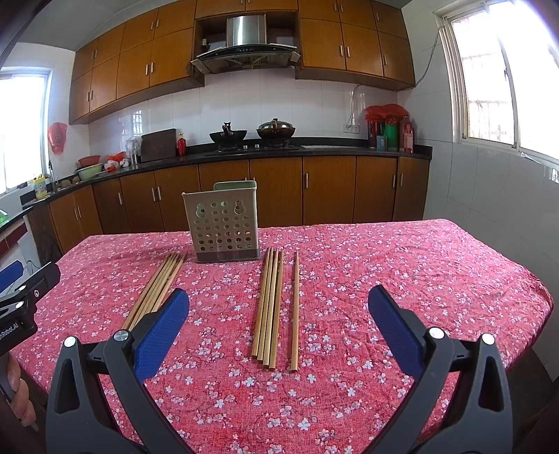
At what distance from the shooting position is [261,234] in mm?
534

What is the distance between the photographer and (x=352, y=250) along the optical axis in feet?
1.476

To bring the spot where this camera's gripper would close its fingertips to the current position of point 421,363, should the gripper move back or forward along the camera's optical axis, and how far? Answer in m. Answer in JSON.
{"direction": "back", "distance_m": 0.077}

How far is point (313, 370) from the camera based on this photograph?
0.655 ft

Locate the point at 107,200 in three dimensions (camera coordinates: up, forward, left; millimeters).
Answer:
(244, 1528, 1597)

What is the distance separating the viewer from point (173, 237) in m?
0.529

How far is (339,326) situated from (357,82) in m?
2.306

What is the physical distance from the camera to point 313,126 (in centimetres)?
197.0

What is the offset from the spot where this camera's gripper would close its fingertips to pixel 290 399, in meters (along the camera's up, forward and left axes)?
(-0.138, 0.038, -0.010)

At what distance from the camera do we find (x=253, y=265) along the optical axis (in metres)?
0.407

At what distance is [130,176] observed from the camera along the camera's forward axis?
1.467 metres

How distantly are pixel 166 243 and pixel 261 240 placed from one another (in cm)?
24.3

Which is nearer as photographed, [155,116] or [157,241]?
[157,241]

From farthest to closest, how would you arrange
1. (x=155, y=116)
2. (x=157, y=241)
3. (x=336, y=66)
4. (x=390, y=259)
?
1. (x=155, y=116)
2. (x=336, y=66)
3. (x=157, y=241)
4. (x=390, y=259)

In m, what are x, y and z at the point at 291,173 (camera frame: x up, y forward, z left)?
(0.399, 1.557, -0.094)

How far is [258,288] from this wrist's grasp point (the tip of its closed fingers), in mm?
224

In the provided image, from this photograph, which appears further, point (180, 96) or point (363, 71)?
point (180, 96)

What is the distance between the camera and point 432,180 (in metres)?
1.554

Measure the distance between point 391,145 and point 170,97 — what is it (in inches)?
90.60

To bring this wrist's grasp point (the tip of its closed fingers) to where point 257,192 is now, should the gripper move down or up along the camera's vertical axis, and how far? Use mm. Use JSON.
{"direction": "up", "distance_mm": 296}

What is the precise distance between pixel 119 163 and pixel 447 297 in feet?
8.901

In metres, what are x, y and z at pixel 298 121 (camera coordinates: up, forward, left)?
(1.037, 1.942, -0.191)

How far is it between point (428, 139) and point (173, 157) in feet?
7.976

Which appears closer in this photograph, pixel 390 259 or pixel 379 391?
pixel 379 391

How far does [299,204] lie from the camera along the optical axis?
1652mm

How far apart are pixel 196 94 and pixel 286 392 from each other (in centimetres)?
234.8

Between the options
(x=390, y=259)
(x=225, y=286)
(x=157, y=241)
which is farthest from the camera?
(x=157, y=241)
